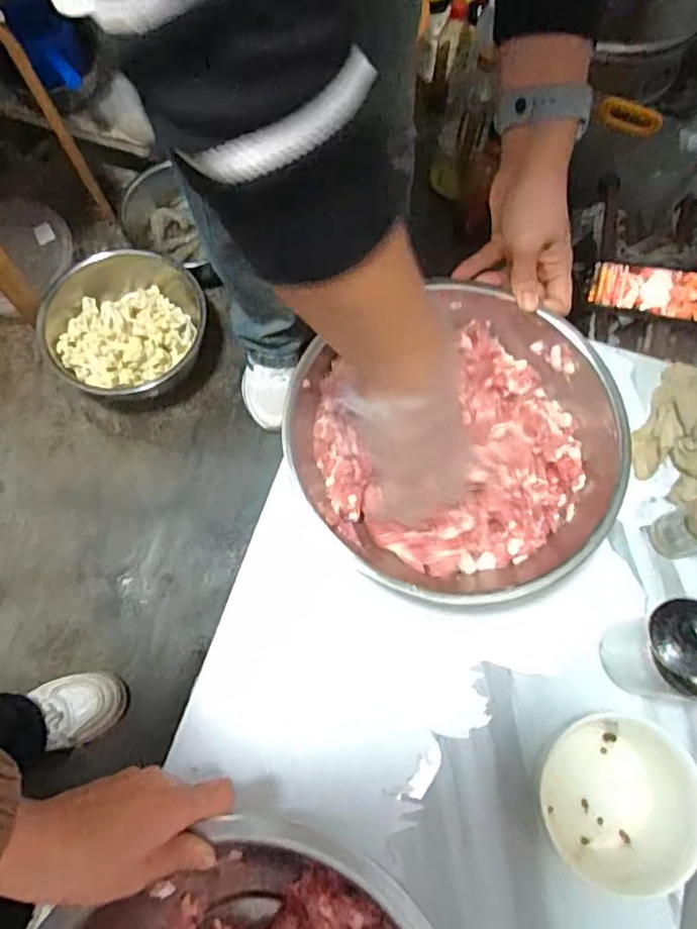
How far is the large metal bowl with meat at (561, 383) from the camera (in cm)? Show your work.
Endpoints: (281, 440), (630, 440)
True size ≈ 29.2 cm
Size in pixels = 630 - 281 = 349 px
Focal length ≈ 590 px
Distance from the camera = focal length · true size / size in pixels = 590 · 29.2 / 349 = 49.4 cm
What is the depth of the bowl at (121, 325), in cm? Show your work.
Endpoints: (36, 323), (206, 323)
True size ≈ 29.1 cm
Size in pixels = 206 - 36 = 170 px
Distance from the camera = focal length · true size / size in pixels = 590 · 29.1 / 170 = 101.0 cm
